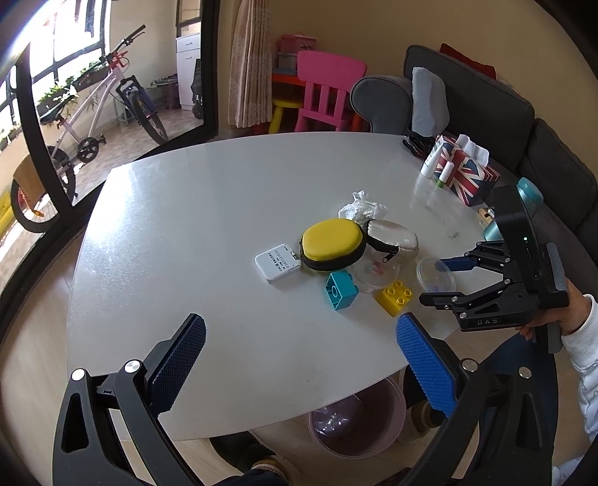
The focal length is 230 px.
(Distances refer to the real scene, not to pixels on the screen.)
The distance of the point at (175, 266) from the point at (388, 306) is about 26.3 centimeters.
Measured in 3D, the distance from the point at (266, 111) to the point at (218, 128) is 37.4 centimeters.
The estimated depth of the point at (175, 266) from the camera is 25.9 centimeters.
